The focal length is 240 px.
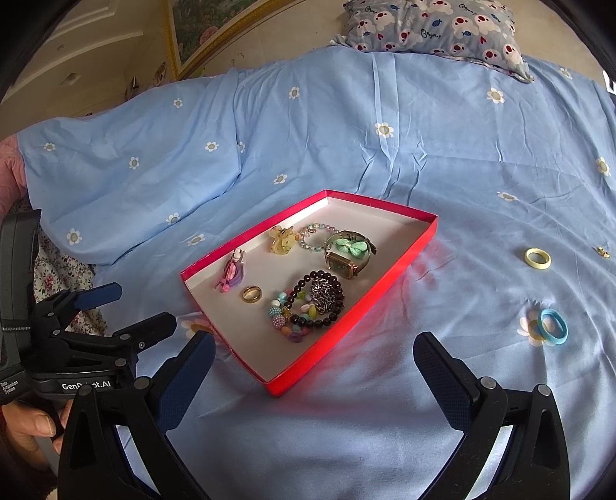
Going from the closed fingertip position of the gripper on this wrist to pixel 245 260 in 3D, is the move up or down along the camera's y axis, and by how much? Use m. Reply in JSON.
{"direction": "up", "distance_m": 0.041}

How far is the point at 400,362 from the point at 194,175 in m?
0.802

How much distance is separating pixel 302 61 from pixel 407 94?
366 millimetres

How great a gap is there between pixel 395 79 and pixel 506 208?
17.12 inches

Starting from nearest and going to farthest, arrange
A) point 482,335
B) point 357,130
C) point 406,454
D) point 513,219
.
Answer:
point 406,454 < point 482,335 < point 513,219 < point 357,130

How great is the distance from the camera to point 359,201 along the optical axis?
373 millimetres

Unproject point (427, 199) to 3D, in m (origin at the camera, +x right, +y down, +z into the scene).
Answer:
(0.199, -0.111, 0.367)

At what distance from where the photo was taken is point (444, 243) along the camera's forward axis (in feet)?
0.910

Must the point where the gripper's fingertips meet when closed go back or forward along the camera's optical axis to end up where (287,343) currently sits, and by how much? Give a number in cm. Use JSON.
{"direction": "forward", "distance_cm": 7.1}

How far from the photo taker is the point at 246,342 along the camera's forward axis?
209 mm

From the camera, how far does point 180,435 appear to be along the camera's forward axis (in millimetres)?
125

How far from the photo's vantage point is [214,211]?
61.6 centimetres

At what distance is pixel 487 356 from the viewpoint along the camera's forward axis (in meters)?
0.133

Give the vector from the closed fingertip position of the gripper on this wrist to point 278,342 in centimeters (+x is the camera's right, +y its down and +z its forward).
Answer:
(-3.2, 3.4, 7.3)

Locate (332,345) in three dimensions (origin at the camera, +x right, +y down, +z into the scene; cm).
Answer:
(1.6, 6.7, 18.5)

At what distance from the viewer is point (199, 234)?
0.498 metres

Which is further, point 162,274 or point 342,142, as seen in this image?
point 342,142

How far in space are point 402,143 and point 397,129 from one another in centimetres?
4.2

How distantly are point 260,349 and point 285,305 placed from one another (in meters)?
0.052

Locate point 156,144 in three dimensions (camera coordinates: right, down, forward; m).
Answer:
(-0.558, -0.424, 0.627)

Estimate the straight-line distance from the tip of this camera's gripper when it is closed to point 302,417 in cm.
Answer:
6.7

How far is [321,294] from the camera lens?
9.22 inches

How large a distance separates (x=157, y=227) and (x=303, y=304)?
594 millimetres

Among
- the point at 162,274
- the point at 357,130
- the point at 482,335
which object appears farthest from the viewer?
the point at 357,130

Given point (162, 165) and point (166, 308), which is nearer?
point (166, 308)

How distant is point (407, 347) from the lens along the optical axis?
16.2 cm

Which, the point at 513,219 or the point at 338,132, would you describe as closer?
the point at 513,219
